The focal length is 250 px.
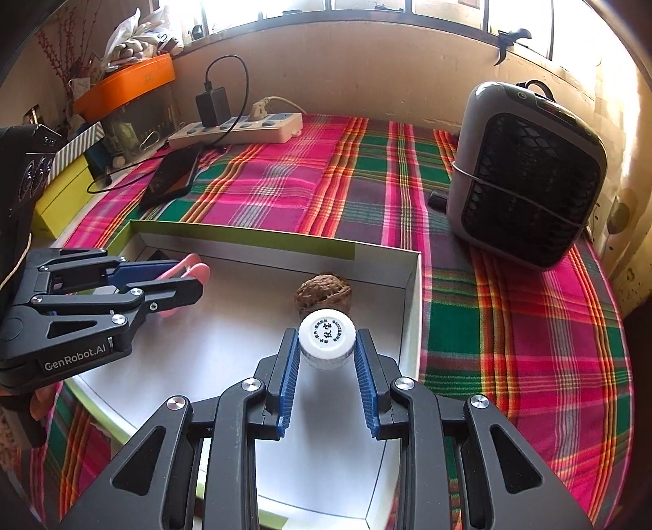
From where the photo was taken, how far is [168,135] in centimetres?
44.2

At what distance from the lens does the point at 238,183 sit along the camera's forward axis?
25.1cm

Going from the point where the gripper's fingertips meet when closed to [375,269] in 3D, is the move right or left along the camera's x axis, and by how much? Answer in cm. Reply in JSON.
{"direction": "right", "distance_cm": 2.9}

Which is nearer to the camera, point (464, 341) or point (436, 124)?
point (464, 341)

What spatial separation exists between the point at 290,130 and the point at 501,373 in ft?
1.23

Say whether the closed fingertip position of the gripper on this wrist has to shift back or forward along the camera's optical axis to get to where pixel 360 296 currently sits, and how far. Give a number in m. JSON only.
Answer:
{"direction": "forward", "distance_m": 0.026}

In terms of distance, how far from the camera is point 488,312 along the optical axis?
5.63 inches

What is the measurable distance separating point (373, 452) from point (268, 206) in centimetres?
20.7

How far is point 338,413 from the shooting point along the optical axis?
114mm

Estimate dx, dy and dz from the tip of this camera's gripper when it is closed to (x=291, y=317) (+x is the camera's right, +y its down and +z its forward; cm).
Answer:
(-2.1, -1.0, 2.0)

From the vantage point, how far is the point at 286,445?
10.4cm

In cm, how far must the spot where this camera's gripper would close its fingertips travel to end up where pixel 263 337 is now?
3.9

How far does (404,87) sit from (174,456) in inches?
20.09

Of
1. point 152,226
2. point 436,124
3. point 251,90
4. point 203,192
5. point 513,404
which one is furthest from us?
point 251,90

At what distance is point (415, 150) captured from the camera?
0.961 ft

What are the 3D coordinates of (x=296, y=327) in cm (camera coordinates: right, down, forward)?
(-1.7, 3.2, 14.5)

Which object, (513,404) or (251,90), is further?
(251,90)

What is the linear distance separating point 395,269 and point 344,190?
12.0cm

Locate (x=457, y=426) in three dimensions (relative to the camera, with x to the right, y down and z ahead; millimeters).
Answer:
(42, 48, 61)

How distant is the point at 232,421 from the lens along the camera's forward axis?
0.06m

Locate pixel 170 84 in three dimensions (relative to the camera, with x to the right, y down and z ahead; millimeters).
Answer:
(-359, -440, 371)

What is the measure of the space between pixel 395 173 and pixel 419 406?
0.806 ft

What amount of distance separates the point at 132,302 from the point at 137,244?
0.13m

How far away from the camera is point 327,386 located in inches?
4.85

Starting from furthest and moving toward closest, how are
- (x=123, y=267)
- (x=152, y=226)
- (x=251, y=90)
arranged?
(x=251, y=90), (x=152, y=226), (x=123, y=267)

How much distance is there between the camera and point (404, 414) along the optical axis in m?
0.07

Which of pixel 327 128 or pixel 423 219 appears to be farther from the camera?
pixel 327 128
